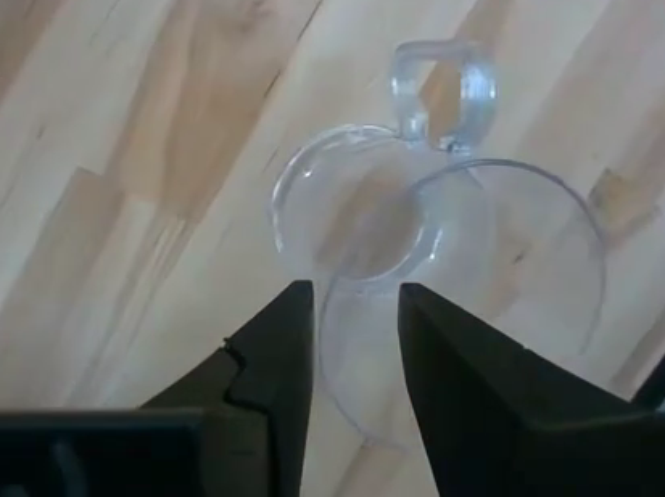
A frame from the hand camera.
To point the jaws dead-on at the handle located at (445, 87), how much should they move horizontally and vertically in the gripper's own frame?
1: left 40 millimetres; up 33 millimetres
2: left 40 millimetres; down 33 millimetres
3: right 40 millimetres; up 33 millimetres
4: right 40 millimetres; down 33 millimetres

3

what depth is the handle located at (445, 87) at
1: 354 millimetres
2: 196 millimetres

2

